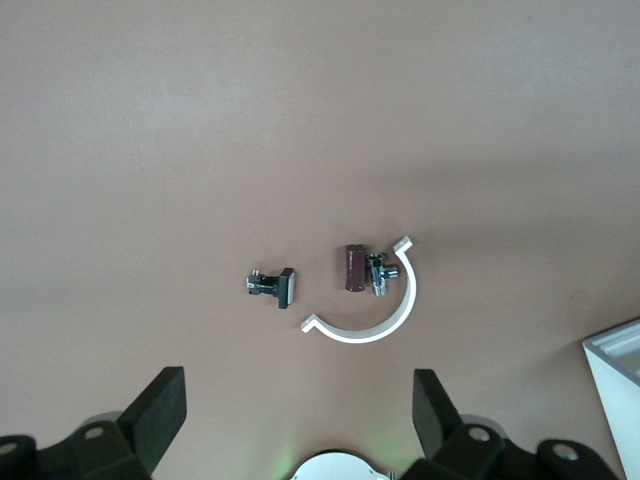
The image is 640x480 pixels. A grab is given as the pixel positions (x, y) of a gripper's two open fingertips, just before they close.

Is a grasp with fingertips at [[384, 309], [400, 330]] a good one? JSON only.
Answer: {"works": true}

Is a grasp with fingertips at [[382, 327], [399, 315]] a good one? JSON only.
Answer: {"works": false, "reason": "too_narrow"}

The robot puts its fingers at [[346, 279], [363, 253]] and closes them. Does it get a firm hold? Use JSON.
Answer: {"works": false, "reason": "too_narrow"}

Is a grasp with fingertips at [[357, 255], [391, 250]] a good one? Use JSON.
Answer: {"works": false, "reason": "finger_hits_object"}

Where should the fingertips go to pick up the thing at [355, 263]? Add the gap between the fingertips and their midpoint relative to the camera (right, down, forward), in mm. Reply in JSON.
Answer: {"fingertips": [[339, 266], [370, 266]], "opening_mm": 44, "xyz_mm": [45, 31, 545]}

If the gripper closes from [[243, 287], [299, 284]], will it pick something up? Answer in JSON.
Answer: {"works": true}

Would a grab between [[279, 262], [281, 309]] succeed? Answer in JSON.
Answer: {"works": true}

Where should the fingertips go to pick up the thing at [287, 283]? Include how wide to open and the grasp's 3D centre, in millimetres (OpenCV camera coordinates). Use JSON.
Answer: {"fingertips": [[245, 287], [297, 283]], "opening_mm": 75, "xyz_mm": [-73, 58, 550]}

